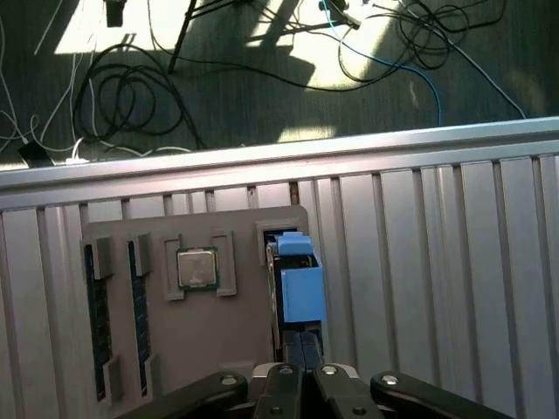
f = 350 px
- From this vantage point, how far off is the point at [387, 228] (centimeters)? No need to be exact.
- 33 centimeters
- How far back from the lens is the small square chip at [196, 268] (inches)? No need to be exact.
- 12 inches
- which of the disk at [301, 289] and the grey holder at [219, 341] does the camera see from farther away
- the grey holder
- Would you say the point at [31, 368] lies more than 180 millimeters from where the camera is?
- yes
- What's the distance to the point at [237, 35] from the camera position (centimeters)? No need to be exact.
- 116 centimeters
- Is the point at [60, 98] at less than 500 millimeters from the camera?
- no
